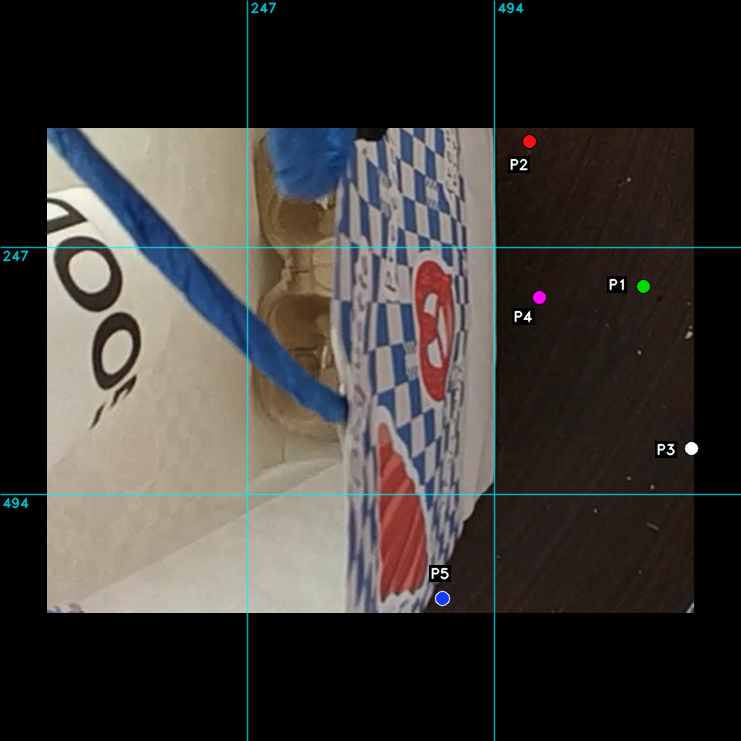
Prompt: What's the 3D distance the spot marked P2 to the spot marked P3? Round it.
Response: 30 cm.

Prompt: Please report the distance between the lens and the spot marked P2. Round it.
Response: 39 cm.

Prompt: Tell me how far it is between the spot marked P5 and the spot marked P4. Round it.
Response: 26 cm.

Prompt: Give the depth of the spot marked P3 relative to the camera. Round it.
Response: 43 cm.

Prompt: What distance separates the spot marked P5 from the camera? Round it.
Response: 43 cm.

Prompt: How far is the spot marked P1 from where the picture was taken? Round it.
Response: 41 cm.

